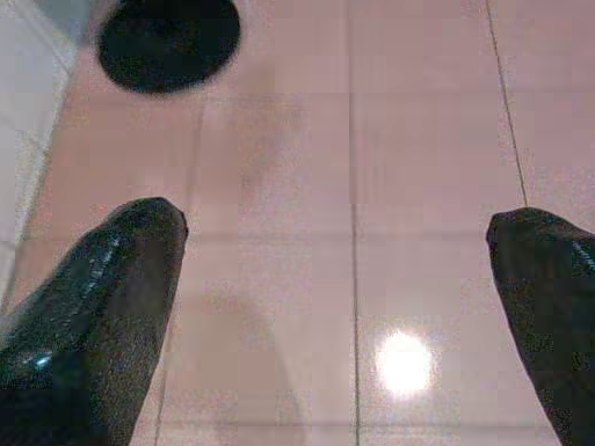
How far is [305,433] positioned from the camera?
2.316ft

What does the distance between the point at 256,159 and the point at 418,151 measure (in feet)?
1.004

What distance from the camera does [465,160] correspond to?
0.870m

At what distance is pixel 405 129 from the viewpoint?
2.979ft

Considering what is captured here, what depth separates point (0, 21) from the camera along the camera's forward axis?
0.792 meters

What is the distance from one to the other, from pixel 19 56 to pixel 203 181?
38.0cm

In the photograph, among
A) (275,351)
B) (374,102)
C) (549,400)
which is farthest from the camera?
(374,102)

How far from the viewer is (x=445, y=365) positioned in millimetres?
732

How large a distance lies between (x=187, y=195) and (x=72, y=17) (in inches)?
18.00

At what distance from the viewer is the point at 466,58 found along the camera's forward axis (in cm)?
96.0

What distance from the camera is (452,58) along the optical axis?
3.162ft

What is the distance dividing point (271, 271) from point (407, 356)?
10.32 inches

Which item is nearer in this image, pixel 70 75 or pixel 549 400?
pixel 549 400

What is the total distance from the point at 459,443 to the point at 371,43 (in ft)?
2.542

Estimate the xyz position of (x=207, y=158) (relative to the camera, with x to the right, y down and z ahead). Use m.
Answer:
(-0.175, -0.125, 0.916)

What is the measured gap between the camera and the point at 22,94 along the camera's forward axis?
0.852 meters

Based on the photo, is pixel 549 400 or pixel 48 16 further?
pixel 48 16

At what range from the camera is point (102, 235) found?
0.238 feet

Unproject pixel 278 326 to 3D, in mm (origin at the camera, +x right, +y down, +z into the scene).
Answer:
(-31, 168, 778)

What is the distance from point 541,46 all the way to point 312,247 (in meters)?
0.636

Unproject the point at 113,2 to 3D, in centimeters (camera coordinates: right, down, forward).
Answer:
(-42.6, -50.9, 109.7)

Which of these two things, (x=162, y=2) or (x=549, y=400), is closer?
(x=549, y=400)

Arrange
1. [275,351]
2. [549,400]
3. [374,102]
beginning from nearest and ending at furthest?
1. [549,400]
2. [275,351]
3. [374,102]
